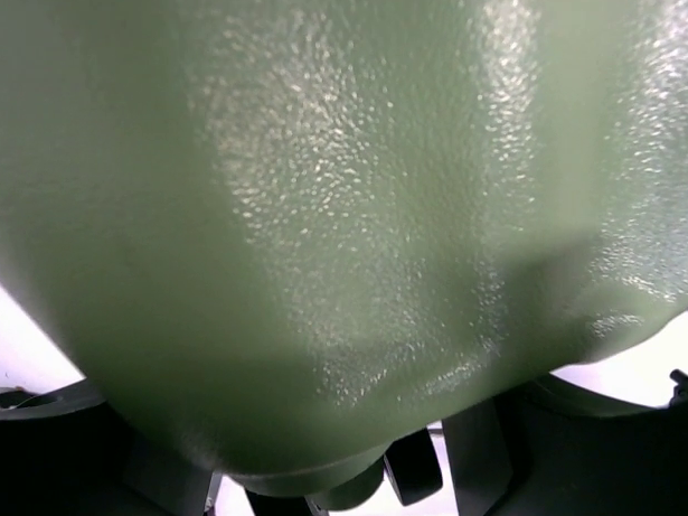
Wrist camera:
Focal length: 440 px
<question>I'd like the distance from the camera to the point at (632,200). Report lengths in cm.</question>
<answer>approx. 6.1 cm</answer>
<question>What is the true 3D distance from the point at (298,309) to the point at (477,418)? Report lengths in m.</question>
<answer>approx. 0.057 m</answer>
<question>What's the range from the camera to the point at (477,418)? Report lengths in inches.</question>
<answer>approx. 3.6 in</answer>
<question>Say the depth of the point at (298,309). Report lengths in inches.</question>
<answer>approx. 2.2 in</answer>
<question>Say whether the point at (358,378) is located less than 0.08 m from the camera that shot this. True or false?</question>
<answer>true</answer>
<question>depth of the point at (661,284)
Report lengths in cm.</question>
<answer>approx. 6.7 cm</answer>
